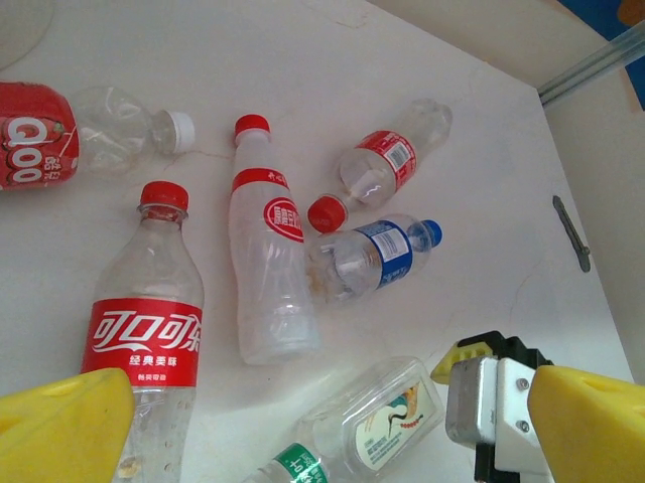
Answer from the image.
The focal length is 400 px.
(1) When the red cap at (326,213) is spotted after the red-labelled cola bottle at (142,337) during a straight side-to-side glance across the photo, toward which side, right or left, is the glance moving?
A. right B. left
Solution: A
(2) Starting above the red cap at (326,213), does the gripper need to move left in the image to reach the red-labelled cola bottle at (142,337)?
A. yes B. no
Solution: A
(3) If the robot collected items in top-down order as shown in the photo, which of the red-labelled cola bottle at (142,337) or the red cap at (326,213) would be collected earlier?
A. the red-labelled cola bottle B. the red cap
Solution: B
